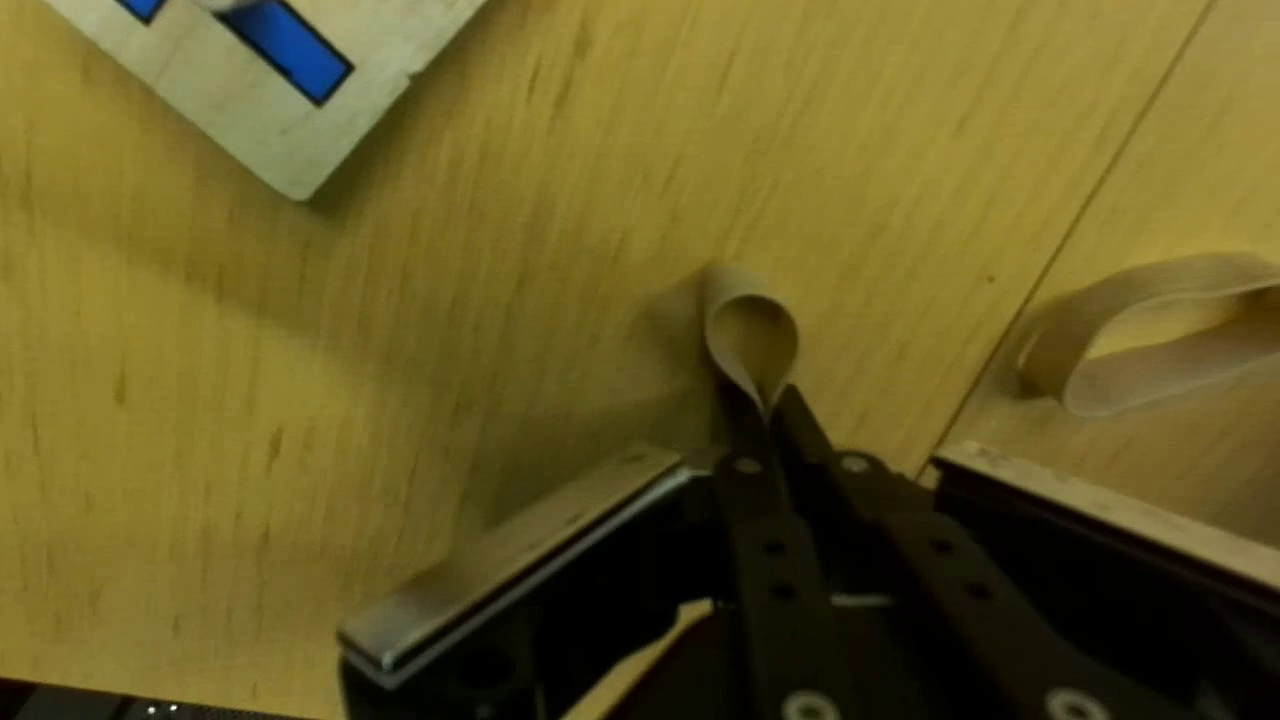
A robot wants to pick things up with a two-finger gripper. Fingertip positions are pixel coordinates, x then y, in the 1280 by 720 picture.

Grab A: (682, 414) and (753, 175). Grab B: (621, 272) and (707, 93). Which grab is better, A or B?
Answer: A

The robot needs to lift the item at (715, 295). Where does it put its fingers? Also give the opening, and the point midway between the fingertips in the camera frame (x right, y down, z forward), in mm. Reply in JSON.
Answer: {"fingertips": [[683, 376], [768, 225]], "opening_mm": 38, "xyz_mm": [18, -12, 155]}

